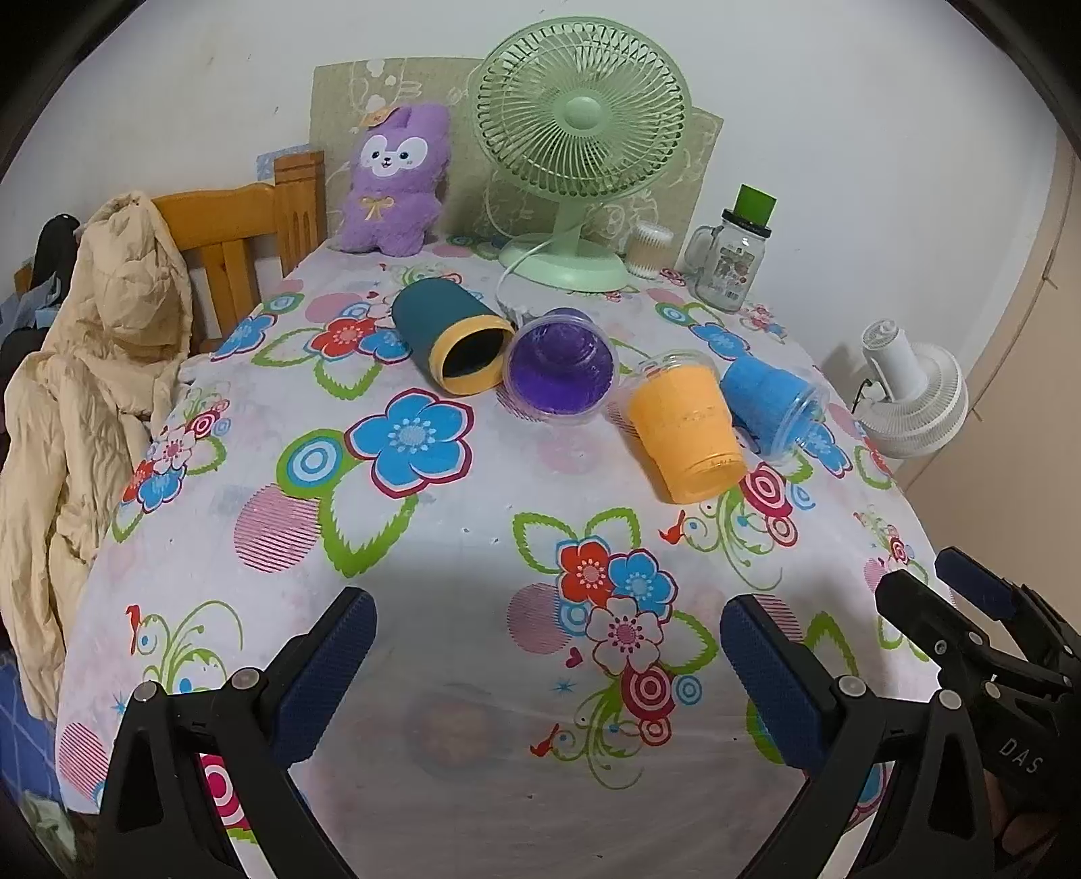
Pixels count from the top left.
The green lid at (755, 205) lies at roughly 413 millimeters from the camera.
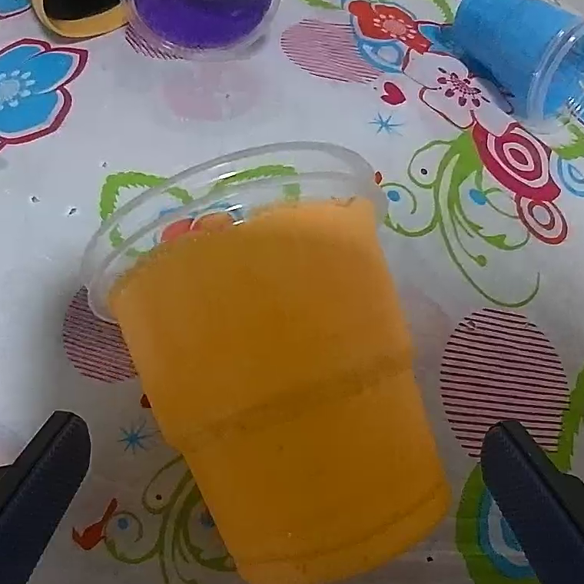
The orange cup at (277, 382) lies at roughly 82 millimeters from the camera.
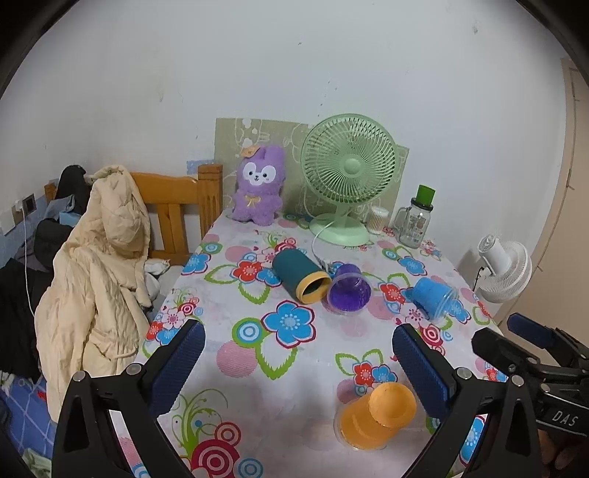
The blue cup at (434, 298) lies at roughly 360 millimeters from the camera.
